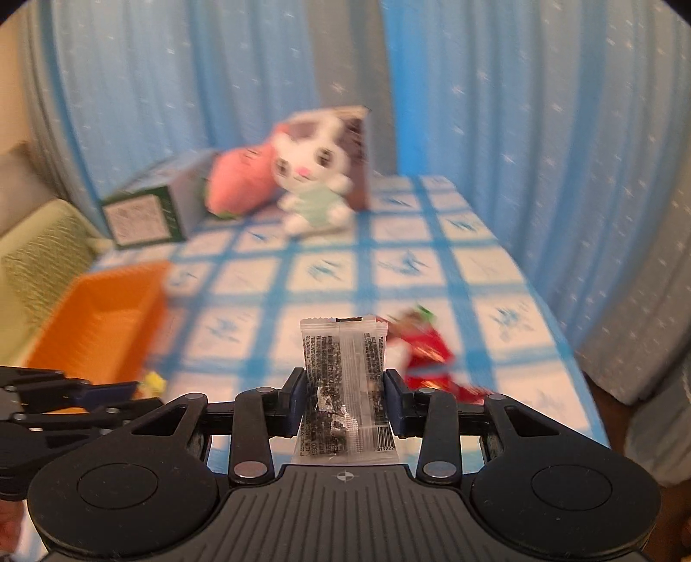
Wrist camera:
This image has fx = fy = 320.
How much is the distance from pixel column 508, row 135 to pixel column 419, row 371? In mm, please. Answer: 605 millimetres
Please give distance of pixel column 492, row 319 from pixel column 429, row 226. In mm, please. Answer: 226 millimetres
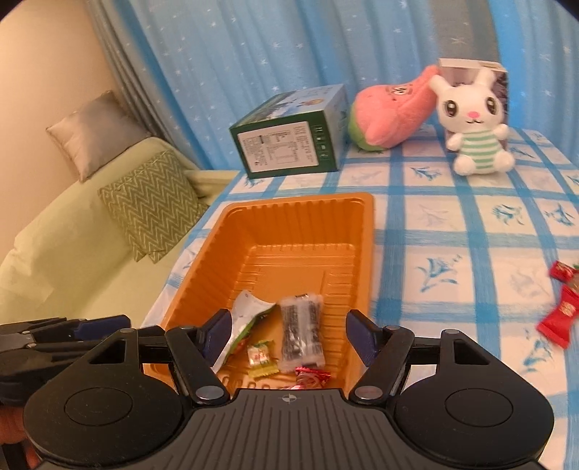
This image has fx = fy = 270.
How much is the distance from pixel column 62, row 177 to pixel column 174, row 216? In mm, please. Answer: 694 millimetres
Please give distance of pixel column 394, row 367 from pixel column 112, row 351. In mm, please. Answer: 87 millimetres
